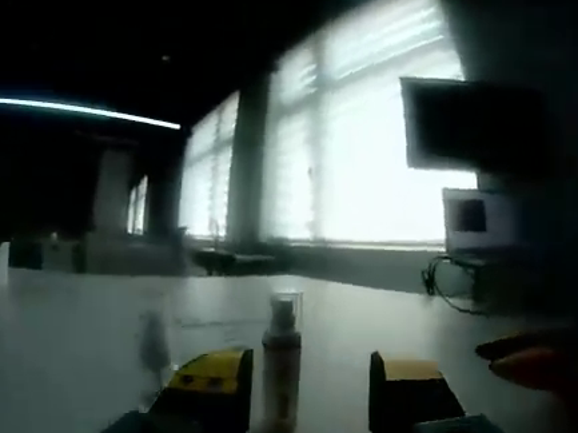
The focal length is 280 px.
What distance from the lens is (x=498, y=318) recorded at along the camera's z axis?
48.6 cm

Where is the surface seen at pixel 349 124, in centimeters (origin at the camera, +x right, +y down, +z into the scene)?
(40.4, -62.5, 183.1)

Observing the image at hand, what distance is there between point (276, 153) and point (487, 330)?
2.193 metres

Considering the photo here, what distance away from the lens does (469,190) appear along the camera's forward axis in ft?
2.996

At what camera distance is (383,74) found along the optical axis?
5.356 ft

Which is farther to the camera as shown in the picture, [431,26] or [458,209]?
[431,26]

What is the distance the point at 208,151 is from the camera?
3.569m

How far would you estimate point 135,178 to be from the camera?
14.936 ft

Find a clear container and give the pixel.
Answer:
(152, 342)

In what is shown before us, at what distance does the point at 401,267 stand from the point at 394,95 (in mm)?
1030

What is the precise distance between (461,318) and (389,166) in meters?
1.160

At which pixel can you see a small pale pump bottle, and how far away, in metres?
[282,376], 0.187 metres

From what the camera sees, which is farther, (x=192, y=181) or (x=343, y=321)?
(x=192, y=181)

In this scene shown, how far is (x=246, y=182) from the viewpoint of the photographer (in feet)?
8.952

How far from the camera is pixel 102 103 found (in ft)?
9.607

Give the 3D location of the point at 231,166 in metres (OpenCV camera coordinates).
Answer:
(-0.626, -0.550, 3.028)

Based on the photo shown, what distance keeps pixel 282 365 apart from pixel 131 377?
0.187m

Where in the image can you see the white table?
(22, 362)

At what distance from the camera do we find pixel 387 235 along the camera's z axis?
59.63 inches
